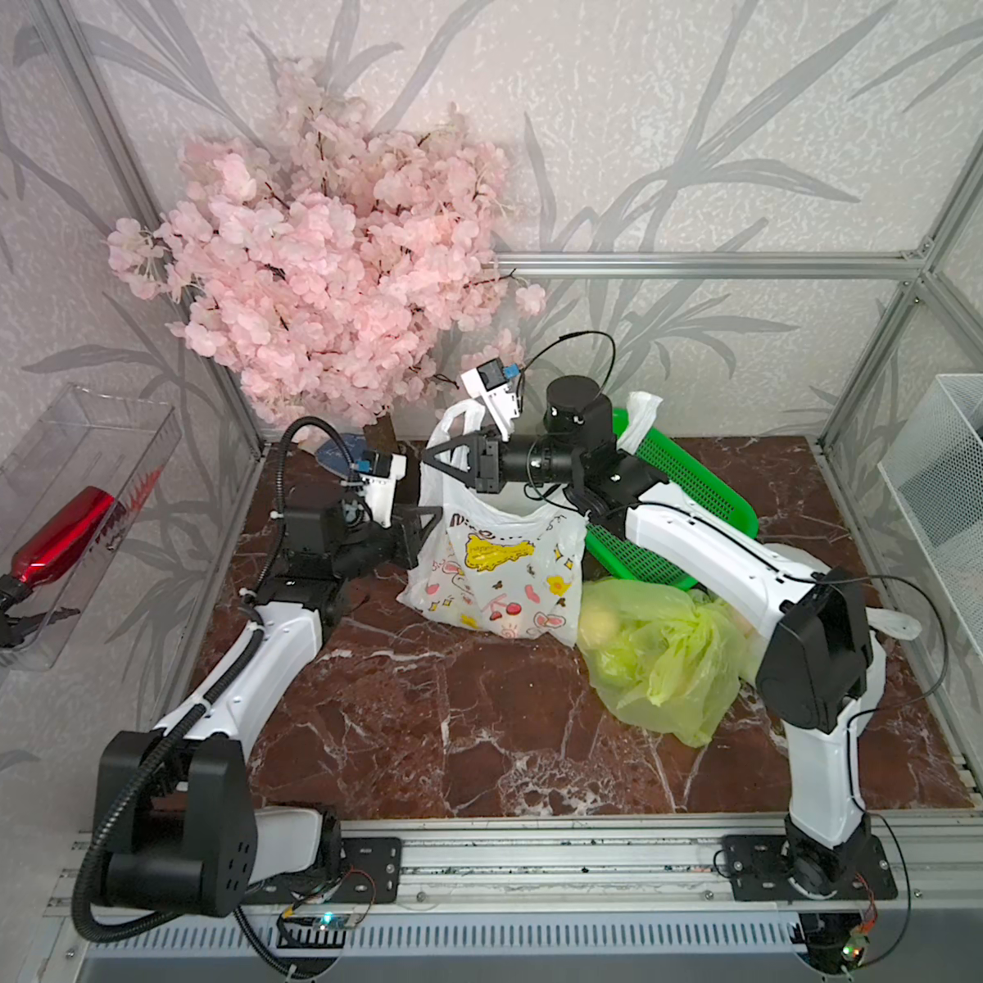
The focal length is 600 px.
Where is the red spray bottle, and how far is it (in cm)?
(57, 545), 64.3 cm
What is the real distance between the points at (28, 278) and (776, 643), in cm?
89.6
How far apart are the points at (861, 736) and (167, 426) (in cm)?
100.2
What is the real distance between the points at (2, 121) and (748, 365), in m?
1.135
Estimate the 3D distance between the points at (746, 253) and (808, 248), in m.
0.099
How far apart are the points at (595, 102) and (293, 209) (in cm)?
45.2
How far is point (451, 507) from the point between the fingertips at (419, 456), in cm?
8.2
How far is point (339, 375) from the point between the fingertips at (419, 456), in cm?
19.7
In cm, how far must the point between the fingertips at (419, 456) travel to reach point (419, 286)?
21.2
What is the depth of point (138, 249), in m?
0.704
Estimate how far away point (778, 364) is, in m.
1.140
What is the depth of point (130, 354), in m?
0.890
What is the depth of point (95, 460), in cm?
77.4
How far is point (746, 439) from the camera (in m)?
1.244
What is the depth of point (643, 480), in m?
0.633
